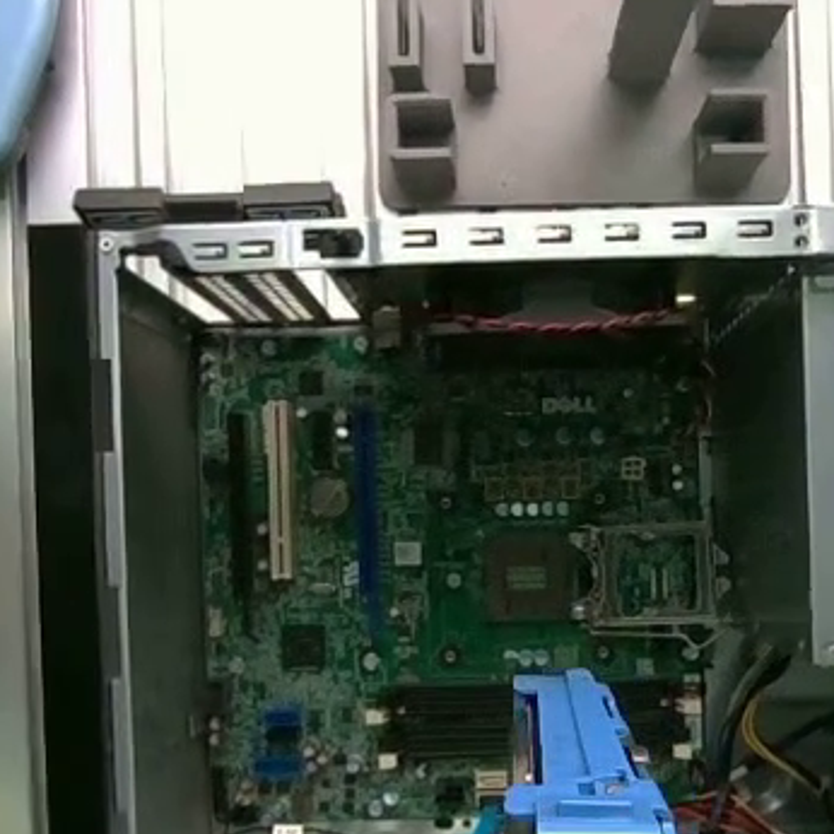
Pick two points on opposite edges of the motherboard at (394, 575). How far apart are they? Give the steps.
Physical size ≈ 24.5 cm
Endpoints: (206, 579), (715, 569)
Size in pixels = √((715 - 206)² + (579 - 569)²) = 509 px
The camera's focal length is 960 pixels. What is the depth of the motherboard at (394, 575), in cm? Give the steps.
Depth = focal length · physical size / size in pixels = 960 · 24.5 / 509 = 46.2 cm
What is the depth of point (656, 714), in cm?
46.3
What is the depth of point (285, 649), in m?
0.463
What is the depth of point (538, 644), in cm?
46.5
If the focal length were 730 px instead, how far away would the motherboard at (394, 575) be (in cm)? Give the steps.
Depth = focal length · physical size / size in pixels = 730 · 24.5 / 509 = 35.1 cm
